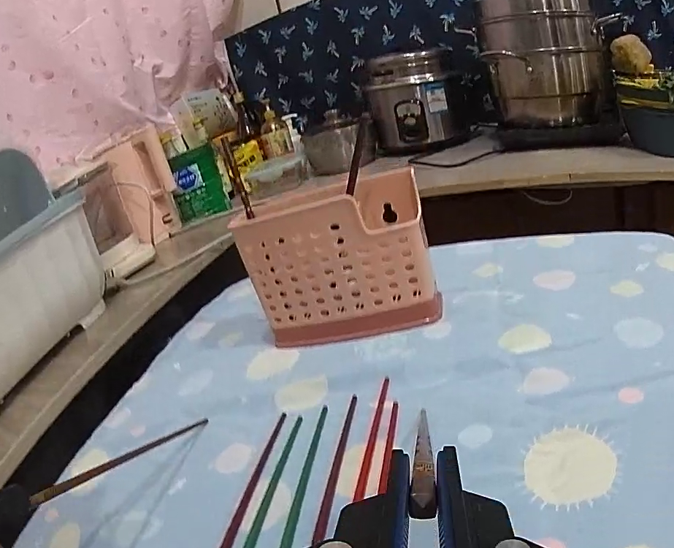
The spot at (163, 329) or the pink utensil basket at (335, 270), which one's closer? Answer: The pink utensil basket at (335, 270), by the look of it.
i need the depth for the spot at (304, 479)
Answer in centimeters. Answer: Approximately 30.3 cm.
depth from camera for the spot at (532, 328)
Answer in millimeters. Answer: I'd estimate 378 mm.
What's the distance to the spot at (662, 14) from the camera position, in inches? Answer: I'd say 32.4 in.
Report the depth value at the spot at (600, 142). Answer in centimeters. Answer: It's about 82.9 cm away.
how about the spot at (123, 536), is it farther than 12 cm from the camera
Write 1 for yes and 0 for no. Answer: 1
